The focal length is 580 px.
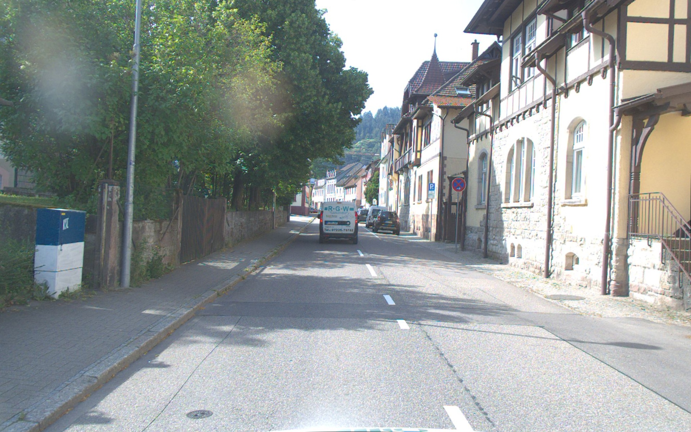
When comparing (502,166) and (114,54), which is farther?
(502,166)

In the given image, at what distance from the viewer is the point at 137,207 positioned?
1061 centimetres

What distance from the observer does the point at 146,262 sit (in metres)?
10.7

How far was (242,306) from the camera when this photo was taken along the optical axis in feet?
29.2

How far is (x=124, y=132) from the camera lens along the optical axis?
9.56m

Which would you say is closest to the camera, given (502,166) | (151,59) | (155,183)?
(155,183)

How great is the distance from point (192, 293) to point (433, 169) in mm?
27132

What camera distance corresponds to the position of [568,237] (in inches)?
567

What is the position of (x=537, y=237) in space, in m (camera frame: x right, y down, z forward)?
(5.35, 0.69, 16.67)

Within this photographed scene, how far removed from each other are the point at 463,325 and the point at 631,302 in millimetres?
4720

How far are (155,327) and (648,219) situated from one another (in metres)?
9.95

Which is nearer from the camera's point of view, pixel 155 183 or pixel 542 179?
pixel 155 183

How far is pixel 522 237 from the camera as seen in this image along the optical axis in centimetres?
1799

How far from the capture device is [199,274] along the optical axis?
11646 millimetres

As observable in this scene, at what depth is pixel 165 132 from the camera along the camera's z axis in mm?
9709

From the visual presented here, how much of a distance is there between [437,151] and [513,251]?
52.3 feet

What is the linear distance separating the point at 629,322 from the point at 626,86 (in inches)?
207

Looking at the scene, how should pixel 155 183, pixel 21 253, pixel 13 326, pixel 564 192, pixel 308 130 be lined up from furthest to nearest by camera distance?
pixel 308 130 > pixel 564 192 > pixel 155 183 > pixel 21 253 > pixel 13 326

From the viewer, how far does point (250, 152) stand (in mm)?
22837

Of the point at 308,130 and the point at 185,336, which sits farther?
the point at 308,130

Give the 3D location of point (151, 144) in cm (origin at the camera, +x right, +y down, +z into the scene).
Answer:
(-361, -117, 1052)

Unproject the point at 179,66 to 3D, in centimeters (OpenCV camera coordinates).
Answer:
(-296, -240, 1005)

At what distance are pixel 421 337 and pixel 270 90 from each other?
59.2ft
